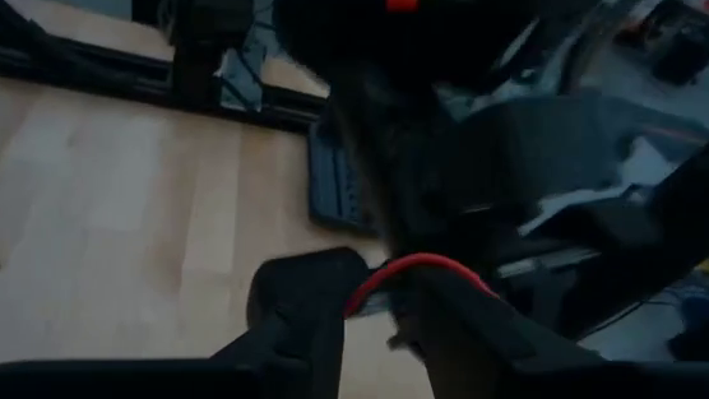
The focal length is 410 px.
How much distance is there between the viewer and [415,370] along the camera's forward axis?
0.379 metres

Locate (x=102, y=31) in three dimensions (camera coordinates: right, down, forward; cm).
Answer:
(-33.5, -22.4, 53.7)

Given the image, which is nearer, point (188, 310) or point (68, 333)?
point (68, 333)

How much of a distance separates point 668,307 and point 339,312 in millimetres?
2365

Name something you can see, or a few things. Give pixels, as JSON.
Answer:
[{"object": "cord", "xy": [420, 259]}]

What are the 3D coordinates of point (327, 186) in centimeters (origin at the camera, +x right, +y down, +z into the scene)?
(-3.2, -1.5, 47.8)

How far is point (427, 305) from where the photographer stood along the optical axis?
93mm

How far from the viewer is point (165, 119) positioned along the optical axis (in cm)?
47.8

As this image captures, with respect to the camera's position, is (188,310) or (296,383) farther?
(188,310)

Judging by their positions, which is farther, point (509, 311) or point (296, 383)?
point (509, 311)

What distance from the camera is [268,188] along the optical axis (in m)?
0.465

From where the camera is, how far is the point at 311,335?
0.064 metres

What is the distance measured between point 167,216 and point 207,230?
39 mm

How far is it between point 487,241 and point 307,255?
0.075m

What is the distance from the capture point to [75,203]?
36.4 cm

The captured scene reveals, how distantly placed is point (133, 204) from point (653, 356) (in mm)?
1995

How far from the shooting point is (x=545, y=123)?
13.0cm

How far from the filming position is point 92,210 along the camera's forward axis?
0.366 m
